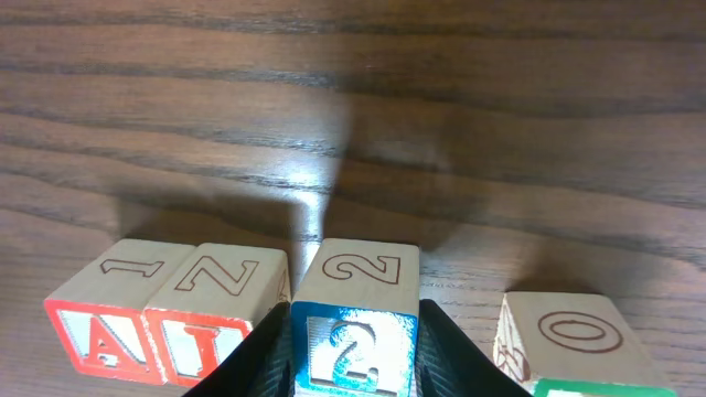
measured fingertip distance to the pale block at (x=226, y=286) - 0.035 m
